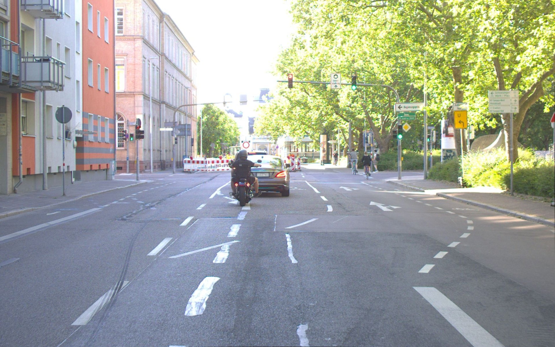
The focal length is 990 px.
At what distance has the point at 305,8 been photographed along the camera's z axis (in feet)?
156

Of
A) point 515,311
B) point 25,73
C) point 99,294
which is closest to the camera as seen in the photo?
point 515,311

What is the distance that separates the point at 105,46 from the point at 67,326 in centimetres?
4414

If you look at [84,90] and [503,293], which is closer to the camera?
[503,293]

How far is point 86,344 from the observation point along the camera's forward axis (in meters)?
7.99

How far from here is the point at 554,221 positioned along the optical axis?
22379 mm

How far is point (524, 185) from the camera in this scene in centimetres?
3361

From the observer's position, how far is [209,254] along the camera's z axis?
1488 cm

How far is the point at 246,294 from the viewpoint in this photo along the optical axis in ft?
35.2

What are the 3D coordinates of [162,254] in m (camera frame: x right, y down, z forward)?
(-1.69, 1.26, 14.85)

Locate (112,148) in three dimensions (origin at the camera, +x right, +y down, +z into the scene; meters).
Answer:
(-8.80, -1.15, 53.55)

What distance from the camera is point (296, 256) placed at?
14559mm

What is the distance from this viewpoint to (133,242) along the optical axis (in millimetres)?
17161

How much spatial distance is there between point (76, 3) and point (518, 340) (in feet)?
128

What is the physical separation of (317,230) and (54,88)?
2136cm

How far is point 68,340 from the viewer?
8.14m

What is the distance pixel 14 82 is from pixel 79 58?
15061 millimetres

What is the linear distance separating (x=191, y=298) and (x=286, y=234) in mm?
8140

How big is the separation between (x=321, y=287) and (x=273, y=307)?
1447 mm

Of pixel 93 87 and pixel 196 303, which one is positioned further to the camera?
pixel 93 87

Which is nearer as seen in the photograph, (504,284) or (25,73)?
(504,284)

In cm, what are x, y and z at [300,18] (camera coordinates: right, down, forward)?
(119, -722, 4746)

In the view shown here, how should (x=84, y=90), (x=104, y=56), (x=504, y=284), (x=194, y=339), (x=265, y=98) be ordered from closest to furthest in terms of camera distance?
(x=194, y=339) < (x=504, y=284) < (x=84, y=90) < (x=104, y=56) < (x=265, y=98)
